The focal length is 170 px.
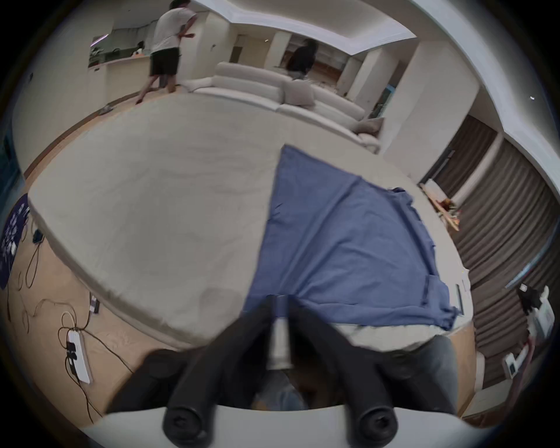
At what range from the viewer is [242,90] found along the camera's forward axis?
5.840ft

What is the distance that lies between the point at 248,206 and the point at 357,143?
2.006 m

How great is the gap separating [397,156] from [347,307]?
2.206 metres

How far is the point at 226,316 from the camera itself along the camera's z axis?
0.563 ft

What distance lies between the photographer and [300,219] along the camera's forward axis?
1.015ft

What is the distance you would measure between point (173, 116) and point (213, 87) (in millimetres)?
2024

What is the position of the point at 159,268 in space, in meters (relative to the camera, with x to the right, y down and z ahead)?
(-0.158, 0.057, 0.174)

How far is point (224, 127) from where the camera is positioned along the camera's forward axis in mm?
469

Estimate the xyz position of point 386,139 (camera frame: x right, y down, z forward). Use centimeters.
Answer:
(131.4, -105.3, 159.9)

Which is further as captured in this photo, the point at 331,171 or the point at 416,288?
the point at 331,171

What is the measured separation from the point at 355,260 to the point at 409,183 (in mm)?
1076

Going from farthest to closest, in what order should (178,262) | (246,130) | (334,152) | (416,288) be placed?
1. (334,152)
2. (246,130)
3. (416,288)
4. (178,262)

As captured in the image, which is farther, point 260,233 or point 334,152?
point 334,152

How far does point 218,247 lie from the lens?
22.4 centimetres

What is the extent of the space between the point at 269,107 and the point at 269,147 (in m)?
1.590

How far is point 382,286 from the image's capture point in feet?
0.905

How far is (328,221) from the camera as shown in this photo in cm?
33.2

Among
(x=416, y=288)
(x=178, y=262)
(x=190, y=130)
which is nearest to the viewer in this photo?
(x=178, y=262)

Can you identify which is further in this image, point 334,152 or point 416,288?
point 334,152

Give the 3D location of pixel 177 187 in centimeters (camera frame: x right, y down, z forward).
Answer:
(-18.7, -6.7, 26.0)

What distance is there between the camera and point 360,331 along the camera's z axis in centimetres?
18.0

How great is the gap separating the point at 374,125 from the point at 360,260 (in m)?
2.207

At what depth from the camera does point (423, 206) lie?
725 millimetres
